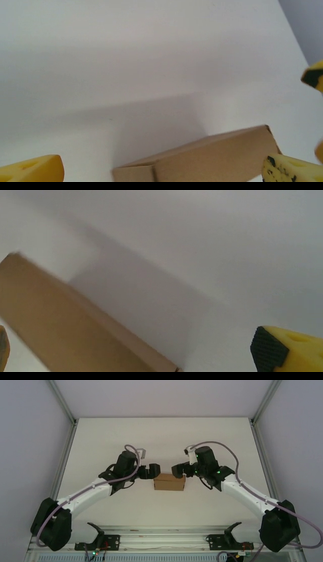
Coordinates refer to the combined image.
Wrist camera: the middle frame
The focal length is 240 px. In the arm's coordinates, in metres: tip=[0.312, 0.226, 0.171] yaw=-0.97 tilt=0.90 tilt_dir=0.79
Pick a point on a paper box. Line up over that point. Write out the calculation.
Paper box: pixel (71, 342)
Spot straight below the gripper: (168, 349)
Gap right in the picture ≈ -0.052 m
Gap up in the picture ≈ 0.003 m
Picture right, in the arm's axes = (cos(yaw), sin(yaw)) = (cos(-0.97), sin(-0.97)) = (0.565, -0.825)
Picture up, in the arm's axes = (-sin(yaw), cos(yaw)) = (0.825, 0.565)
Move = gap right × picture right + gap up × picture up = -0.052 × (0.565, -0.825) + 0.003 × (0.825, 0.565) = (-0.027, 0.045) m
New position = tip + move = (0.312, 0.226) + (-0.027, 0.045) = (0.285, 0.271) m
Distance to move = √((-0.027)² + 0.045²) = 0.052 m
Lined up before moving (within 0.02 m)? 0.052 ≥ 0.02, so no
